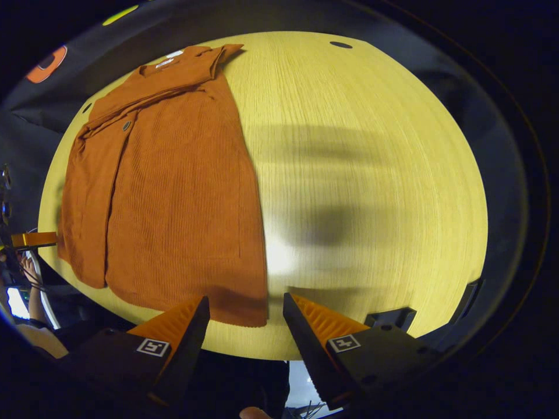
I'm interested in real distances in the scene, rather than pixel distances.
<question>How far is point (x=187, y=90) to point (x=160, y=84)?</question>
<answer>About 6.7 cm</answer>
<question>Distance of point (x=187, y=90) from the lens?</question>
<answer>About 21.8 cm</answer>
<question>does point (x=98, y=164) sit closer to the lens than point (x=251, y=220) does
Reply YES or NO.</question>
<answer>NO</answer>
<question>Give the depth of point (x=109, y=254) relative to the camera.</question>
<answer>About 16.7 cm</answer>
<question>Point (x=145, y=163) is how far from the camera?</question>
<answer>About 19.2 cm</answer>
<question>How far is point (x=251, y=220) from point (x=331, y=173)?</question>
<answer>About 9.6 cm</answer>
